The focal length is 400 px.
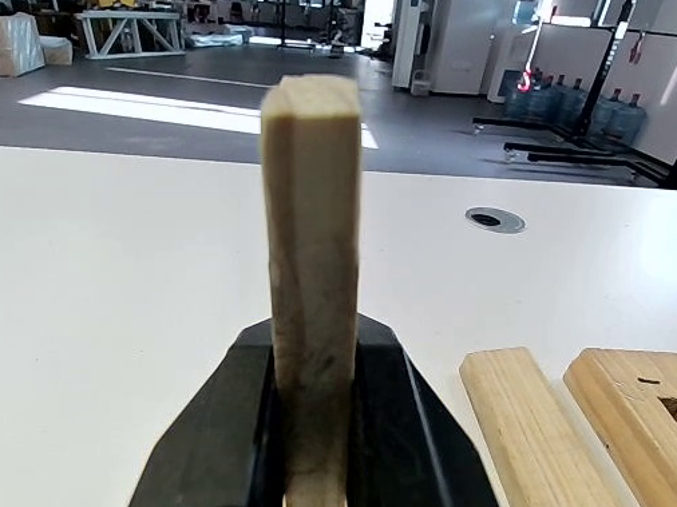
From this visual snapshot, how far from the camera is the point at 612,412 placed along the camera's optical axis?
191 mm

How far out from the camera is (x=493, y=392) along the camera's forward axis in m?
0.193

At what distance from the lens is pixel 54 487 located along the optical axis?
6.00 inches

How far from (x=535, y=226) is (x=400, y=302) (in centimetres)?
20.8

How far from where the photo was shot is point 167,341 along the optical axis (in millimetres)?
230

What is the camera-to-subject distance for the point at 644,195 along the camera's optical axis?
0.517 metres

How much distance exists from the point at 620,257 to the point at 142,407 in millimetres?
396

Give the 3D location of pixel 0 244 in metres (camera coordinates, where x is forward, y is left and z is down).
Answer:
(0.303, 0.257, -0.007)

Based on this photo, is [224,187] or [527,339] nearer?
[527,339]

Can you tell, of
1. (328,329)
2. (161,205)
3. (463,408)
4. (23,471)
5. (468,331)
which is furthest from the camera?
(161,205)

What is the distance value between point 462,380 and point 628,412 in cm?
7.4

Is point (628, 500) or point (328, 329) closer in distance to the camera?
point (328, 329)

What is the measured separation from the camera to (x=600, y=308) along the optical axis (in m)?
0.300

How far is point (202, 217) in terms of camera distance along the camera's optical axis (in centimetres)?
37.0

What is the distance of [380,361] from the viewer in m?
0.071

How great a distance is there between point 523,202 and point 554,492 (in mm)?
369

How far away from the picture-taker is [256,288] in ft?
0.931

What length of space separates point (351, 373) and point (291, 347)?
0.011 metres

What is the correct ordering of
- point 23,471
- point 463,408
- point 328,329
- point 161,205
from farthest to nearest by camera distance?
point 161,205 > point 463,408 > point 23,471 > point 328,329

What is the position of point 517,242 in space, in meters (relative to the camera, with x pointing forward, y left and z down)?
(0.378, -0.162, -0.009)

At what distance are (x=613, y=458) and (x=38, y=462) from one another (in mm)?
256

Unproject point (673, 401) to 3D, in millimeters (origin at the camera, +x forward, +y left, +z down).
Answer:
(190, -157, 70)

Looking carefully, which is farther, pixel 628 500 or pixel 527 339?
pixel 527 339
